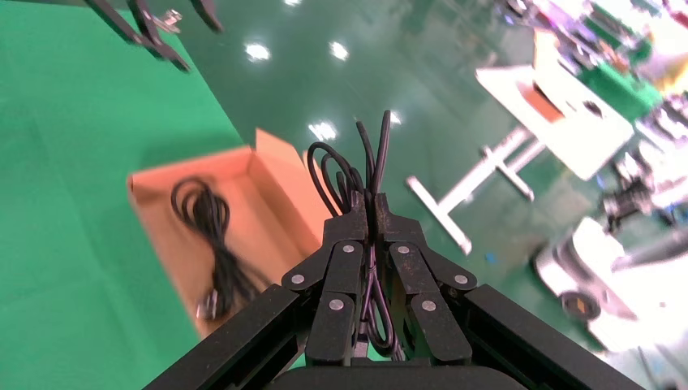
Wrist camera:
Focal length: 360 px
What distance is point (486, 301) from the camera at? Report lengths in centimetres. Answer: 9 cm
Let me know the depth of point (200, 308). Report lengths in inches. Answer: 16 in
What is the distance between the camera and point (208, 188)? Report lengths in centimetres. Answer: 47 cm
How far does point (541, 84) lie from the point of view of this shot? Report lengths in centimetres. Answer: 129 cm
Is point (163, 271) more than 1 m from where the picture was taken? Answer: no
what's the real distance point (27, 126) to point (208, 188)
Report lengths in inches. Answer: 10 in
